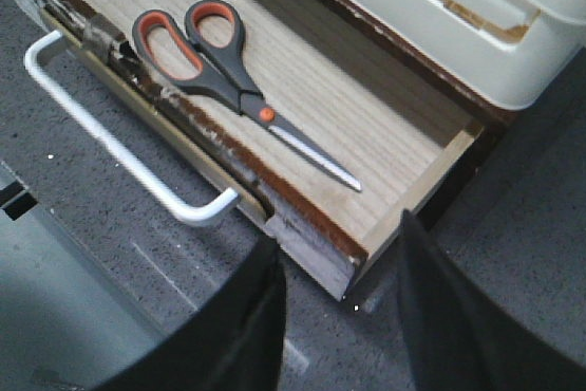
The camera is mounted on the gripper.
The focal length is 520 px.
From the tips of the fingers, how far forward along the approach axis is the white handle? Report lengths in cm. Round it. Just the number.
22

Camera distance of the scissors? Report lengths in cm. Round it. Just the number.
35

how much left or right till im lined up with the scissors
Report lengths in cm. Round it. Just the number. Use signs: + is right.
-8

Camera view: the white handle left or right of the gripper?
left

